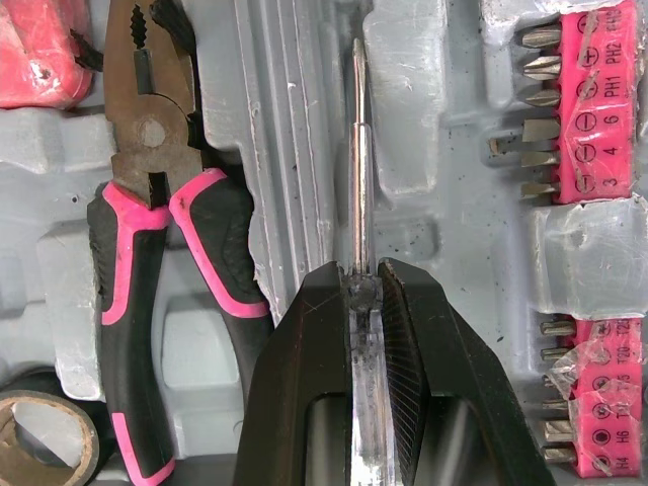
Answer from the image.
Query: What's the distance from my viewpoint to the screwdriver at column 357, row 183, in millimeters?
Result: 105
Query: nearer the camera? the spot at column 274, row 193 or the spot at column 173, row 442
Result: spot at column 274, row 193
Query: From this vantage point, how far off is the spot at column 482, row 187, in millimeters?
Result: 116
Query: Estimate the camera's range to the spot at column 176, row 197. [millimeters]
Result: 108
Query: Depth reading at the spot at column 193, row 241, in millimeters?
Result: 110
Query: Estimate the camera's range to the spot at column 180, row 27. [millimeters]
Result: 103
